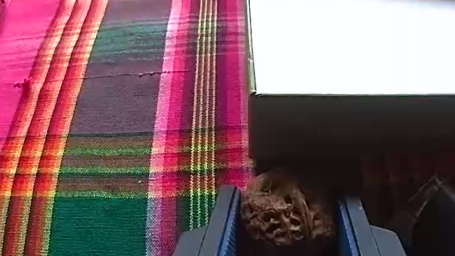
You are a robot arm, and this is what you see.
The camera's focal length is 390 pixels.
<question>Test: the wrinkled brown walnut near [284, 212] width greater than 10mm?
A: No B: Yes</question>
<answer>B: Yes</answer>
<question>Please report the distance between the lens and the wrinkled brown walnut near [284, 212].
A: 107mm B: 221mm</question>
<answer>A: 107mm</answer>
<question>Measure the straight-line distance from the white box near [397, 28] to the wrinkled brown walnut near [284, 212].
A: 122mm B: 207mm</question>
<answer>A: 122mm</answer>
